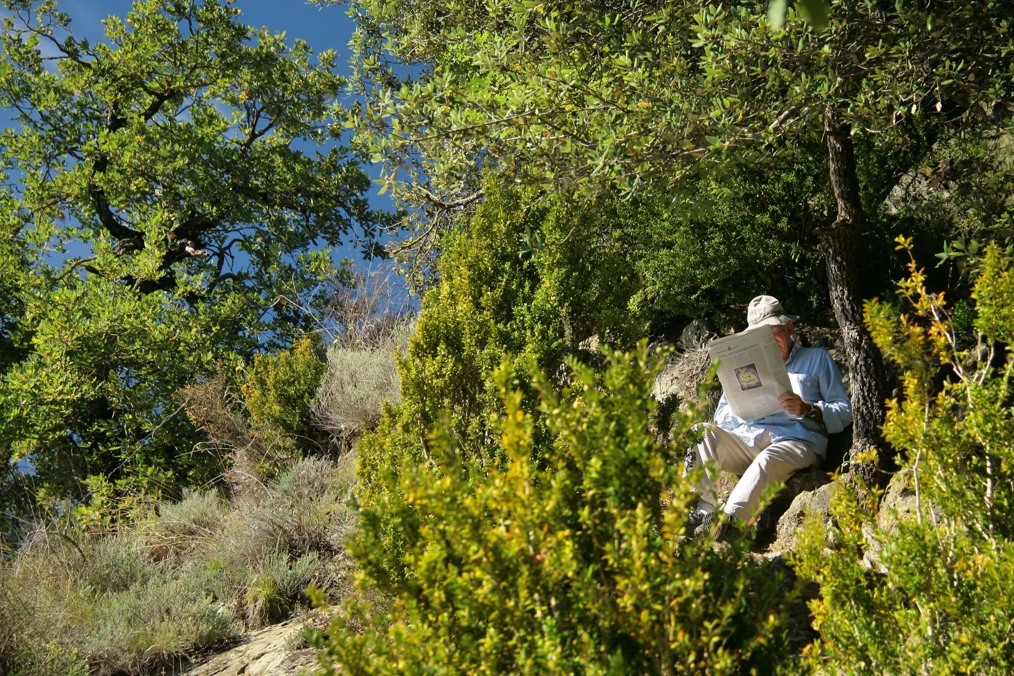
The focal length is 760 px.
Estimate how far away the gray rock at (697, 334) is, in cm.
670.7
